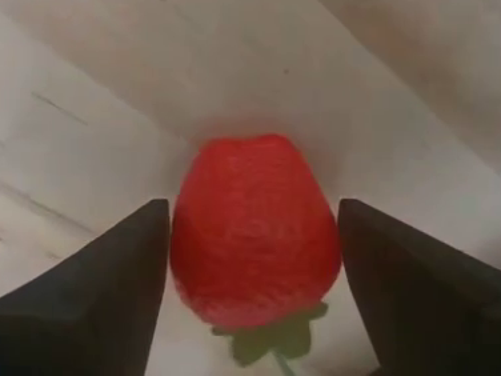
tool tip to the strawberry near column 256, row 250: 19 mm
